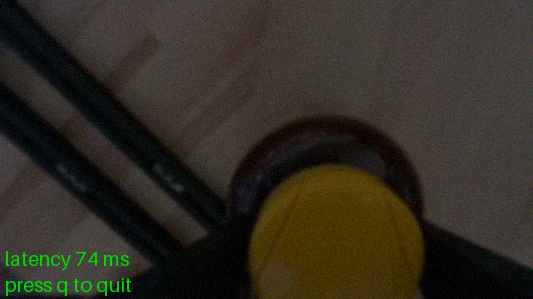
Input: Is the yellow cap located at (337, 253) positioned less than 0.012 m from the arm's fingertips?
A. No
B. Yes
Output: A
